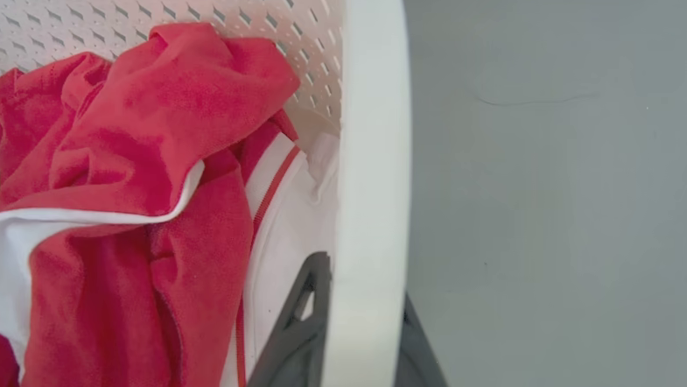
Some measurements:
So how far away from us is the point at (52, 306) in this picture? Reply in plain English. Measured from the camera, the point at (52, 306) is 10.7 centimeters away.
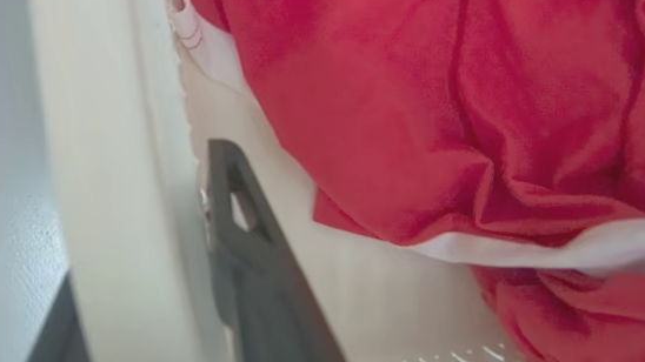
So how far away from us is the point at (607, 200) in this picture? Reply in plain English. Measured from the camera, the point at (607, 200) is 18.5 centimeters away.
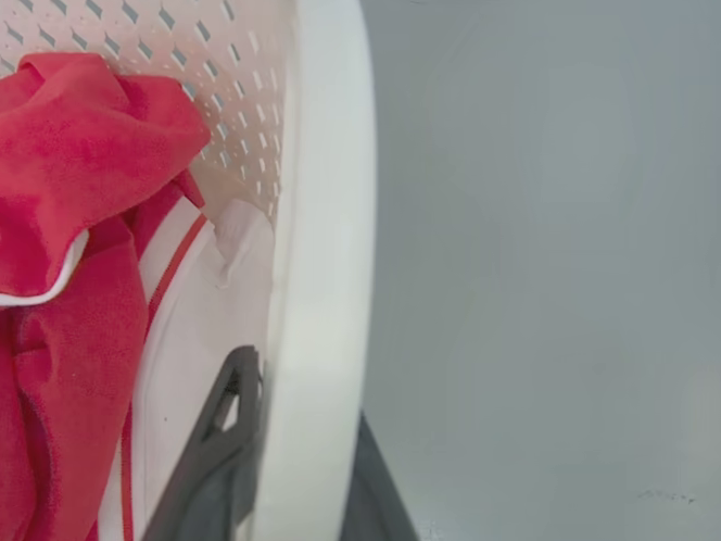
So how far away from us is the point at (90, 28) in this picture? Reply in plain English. Measured from the camera, the point at (90, 28) is 16.9 centimeters away.
